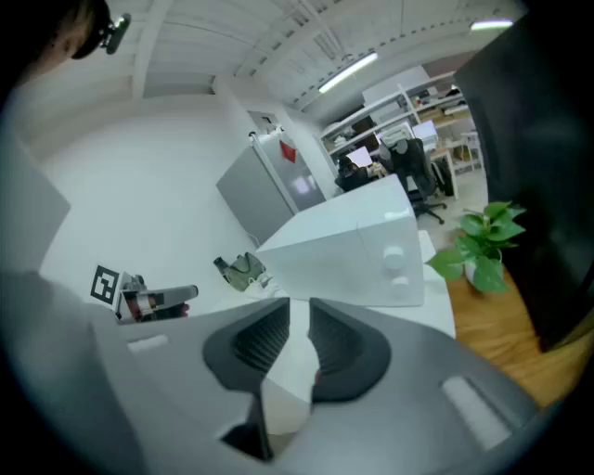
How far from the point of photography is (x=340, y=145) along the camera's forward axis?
2531 millimetres

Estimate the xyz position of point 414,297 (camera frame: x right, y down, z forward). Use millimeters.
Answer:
(254, 142, 240)

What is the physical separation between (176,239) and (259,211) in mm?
593

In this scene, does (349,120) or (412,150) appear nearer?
(412,150)

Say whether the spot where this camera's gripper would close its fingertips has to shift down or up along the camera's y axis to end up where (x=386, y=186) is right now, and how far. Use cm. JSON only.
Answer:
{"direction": "up", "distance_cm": 17.3}

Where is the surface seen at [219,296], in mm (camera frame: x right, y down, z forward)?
(-564, 453, 869)

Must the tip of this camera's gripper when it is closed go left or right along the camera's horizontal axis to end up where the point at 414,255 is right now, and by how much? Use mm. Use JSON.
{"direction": "right", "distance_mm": 202}

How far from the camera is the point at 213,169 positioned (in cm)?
100.3

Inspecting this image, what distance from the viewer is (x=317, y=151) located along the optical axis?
99.59 inches

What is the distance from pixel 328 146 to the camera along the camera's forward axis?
2638mm

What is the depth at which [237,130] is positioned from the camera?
1.224 m

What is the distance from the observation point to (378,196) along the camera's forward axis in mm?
296

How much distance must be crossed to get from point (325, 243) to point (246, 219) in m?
0.868

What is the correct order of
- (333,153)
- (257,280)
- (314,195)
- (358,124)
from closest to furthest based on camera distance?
(257,280) < (314,195) < (333,153) < (358,124)

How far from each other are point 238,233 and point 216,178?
494mm

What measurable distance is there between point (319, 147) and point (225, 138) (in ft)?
6.860

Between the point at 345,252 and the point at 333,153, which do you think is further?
the point at 333,153

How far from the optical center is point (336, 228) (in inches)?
10.79

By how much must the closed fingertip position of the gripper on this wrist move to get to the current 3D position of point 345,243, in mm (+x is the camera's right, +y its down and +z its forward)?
(96, -33, 150)

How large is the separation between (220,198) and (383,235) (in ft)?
3.768

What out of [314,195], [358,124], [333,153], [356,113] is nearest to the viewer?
[314,195]

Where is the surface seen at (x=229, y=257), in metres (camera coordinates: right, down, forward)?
(-0.523, 0.186, 0.989)

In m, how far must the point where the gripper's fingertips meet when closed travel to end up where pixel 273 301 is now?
0.015

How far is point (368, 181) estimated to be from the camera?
5.898ft

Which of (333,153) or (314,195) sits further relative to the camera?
(333,153)

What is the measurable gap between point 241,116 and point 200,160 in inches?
27.94

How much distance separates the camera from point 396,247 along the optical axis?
0.205 m
